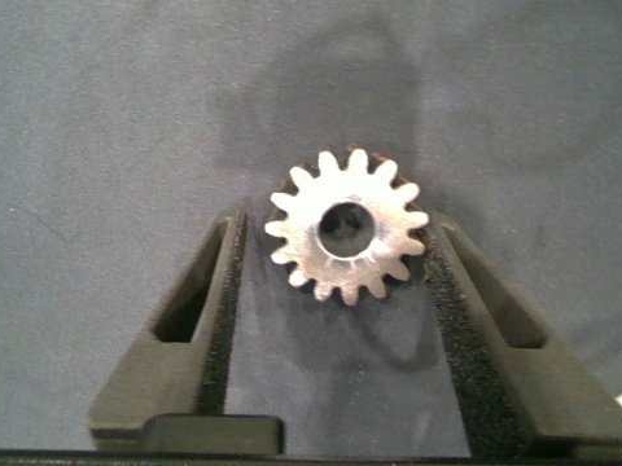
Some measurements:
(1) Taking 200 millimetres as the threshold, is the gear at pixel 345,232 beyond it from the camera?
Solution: No
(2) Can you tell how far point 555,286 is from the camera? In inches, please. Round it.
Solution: 6
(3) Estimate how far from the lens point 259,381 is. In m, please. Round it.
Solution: 0.16
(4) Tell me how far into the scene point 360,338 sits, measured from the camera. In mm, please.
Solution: 150
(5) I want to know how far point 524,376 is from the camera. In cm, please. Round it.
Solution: 7
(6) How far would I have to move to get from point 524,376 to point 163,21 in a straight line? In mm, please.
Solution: 130
